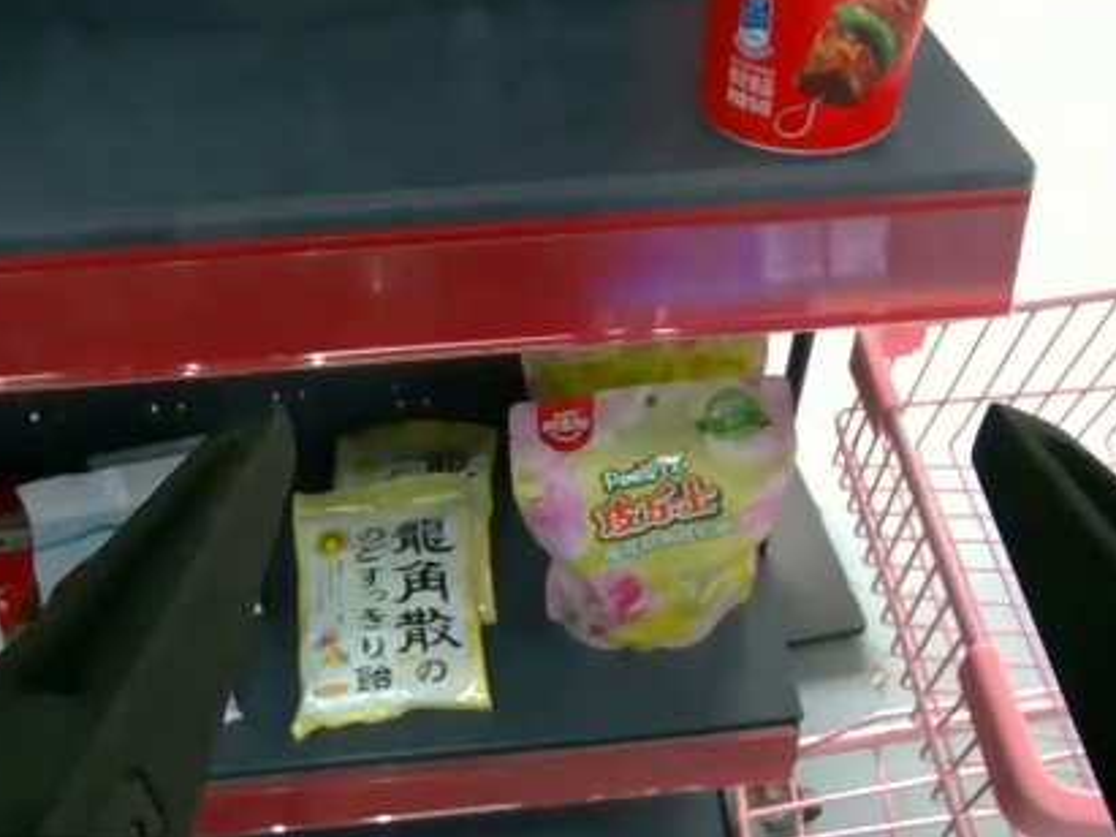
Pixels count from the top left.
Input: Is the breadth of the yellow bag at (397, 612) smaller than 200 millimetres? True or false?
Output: True.
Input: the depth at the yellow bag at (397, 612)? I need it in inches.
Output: Estimated at 25.6 inches.
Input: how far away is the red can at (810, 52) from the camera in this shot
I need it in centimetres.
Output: 26.7 centimetres from the camera.
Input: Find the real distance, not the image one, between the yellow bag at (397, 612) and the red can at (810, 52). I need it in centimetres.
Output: I'd say 49.1 centimetres.
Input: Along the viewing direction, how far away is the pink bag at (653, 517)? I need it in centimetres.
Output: Somewhere near 55.9 centimetres.
